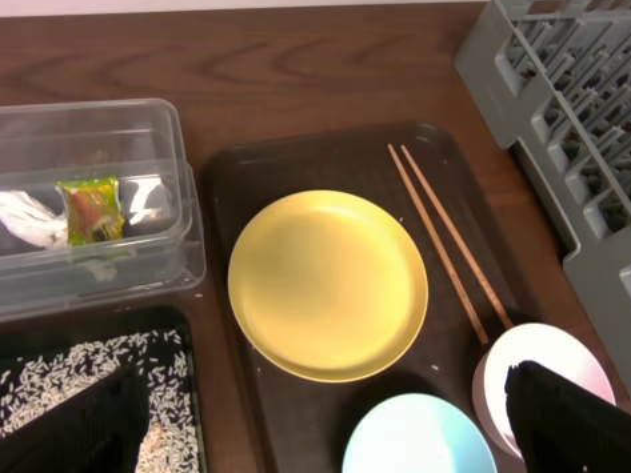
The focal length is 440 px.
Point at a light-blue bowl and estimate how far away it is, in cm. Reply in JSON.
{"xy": [416, 437], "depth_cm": 35.3}
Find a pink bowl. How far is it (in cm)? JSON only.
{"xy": [535, 341], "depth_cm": 38.6}
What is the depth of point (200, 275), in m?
0.391
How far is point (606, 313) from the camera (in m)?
0.432
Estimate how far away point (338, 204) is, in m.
0.440
